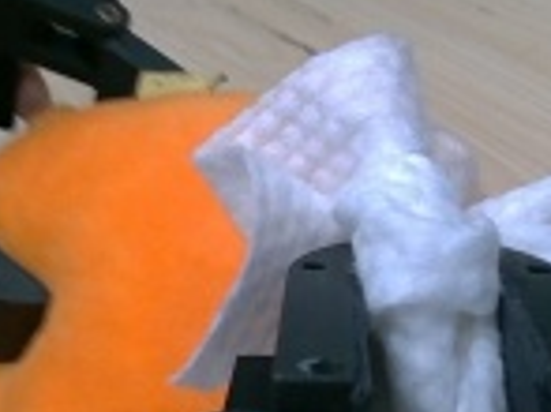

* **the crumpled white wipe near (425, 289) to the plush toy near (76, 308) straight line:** 3 in.
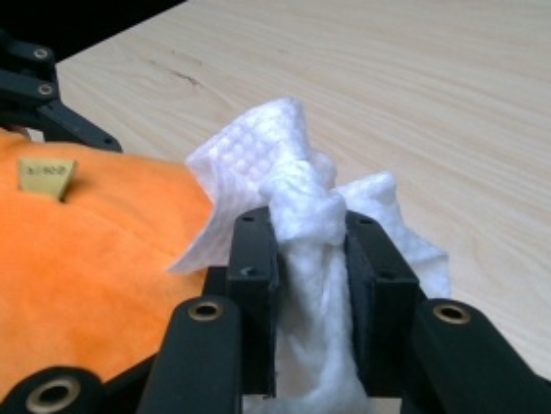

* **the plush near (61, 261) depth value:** 5 in.
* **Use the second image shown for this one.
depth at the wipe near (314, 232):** 4 in.
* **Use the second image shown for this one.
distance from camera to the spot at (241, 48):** 16 in.
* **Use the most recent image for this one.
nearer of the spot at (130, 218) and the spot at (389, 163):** The spot at (130, 218).
